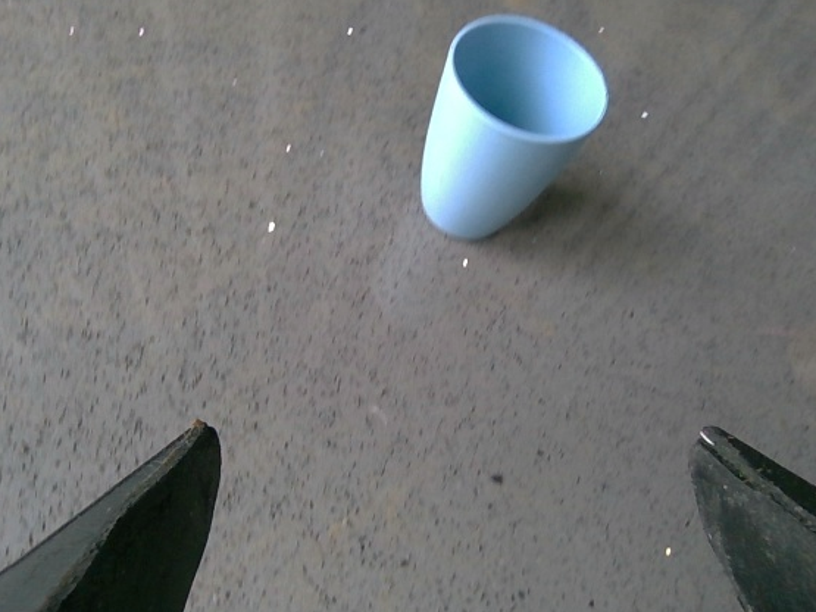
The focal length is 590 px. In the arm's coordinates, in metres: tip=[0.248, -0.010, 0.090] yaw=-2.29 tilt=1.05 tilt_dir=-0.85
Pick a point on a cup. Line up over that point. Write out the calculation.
Cup: pixel (522, 97)
Where the gripper would land: (313, 566)
Error right in the image ≈ 0.083 m
Error up in the image ≈ 0.227 m
Image right, in the arm's axes = (cos(yaw), sin(yaw)) = (cos(-2.29), sin(-2.29)) = (-0.659, -0.752)
Image up, in the arm's axes = (-sin(yaw), cos(yaw)) = (0.752, -0.659)
Move = error right * image right + error up * image up = 0.083 * (-0.659, -0.752) + 0.227 * (0.752, -0.659) = (0.116, -0.212) m
Target = tip + move = (0.248, -0.010) + (0.116, -0.212) = (0.364, -0.222) m
Distance to move = sqrt(0.116^2 + (-0.212)^2) = 0.242 m
Lined up before the move (within 0.02 m)? 0.242 >= 0.02, so no
